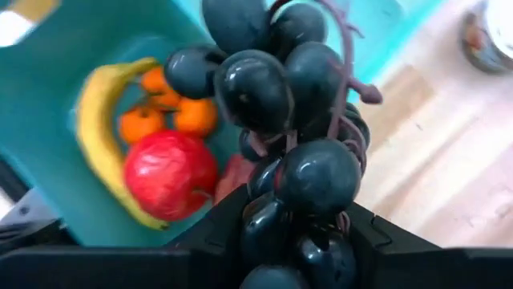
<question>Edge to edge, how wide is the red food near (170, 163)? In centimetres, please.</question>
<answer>7.0 cm</answer>
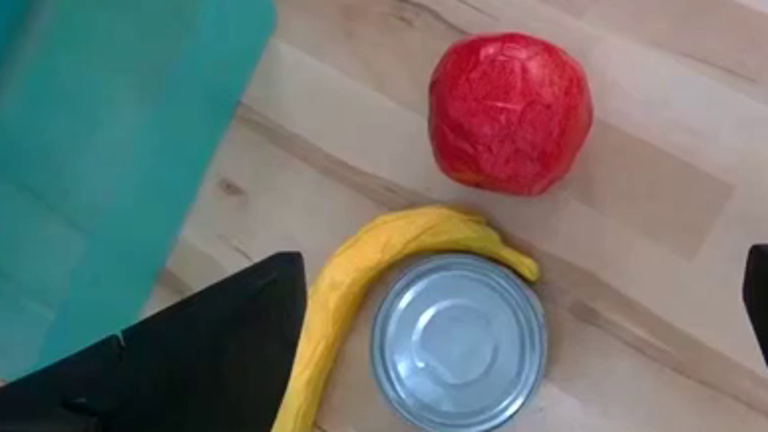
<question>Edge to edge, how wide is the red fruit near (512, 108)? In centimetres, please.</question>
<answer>7.2 cm</answer>
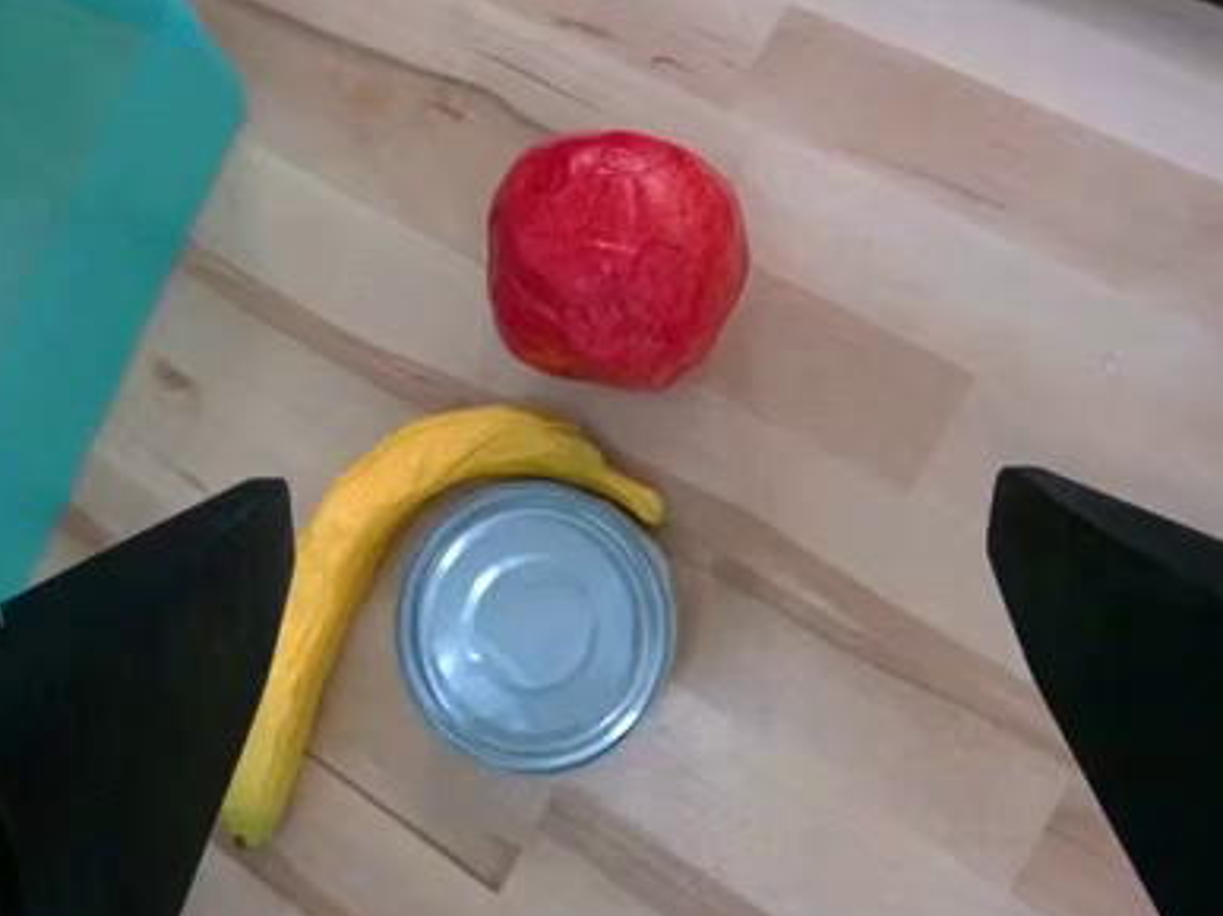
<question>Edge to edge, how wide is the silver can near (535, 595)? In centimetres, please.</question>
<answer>8.4 cm</answer>
